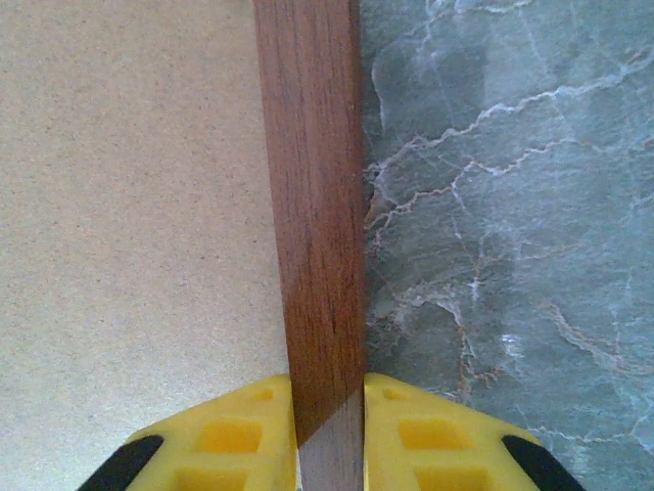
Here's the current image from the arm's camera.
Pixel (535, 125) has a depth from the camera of 0.07 meters.
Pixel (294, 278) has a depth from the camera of 0.08 meters.
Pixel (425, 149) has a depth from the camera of 0.08 meters.
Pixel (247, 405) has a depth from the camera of 0.07 meters.
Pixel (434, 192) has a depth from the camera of 0.08 meters.
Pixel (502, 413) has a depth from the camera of 0.10 meters.
